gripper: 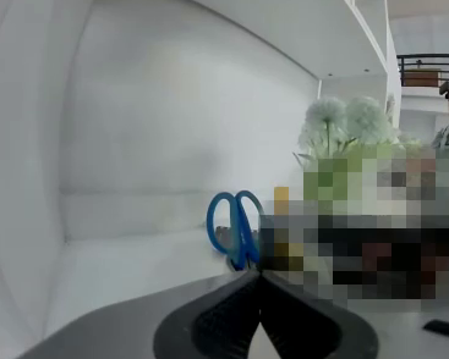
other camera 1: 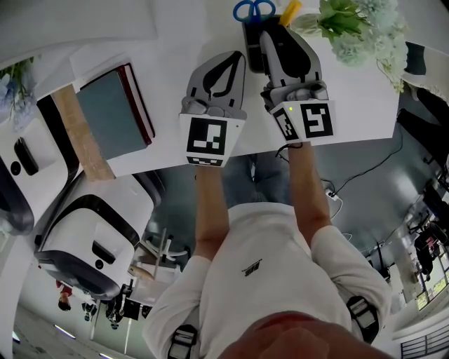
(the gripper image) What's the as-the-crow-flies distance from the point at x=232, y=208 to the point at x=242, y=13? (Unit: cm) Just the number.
43.3
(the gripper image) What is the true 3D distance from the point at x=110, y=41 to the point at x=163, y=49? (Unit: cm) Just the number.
10.2
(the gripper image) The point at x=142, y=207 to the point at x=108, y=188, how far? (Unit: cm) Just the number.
7.4
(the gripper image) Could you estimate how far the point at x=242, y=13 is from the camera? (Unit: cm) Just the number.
33.5
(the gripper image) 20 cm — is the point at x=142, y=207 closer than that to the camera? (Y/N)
N
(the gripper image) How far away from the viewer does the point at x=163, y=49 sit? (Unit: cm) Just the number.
32.5
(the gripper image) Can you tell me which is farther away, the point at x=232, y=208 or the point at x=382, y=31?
point at x=382, y=31
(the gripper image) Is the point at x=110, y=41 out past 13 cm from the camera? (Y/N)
Y
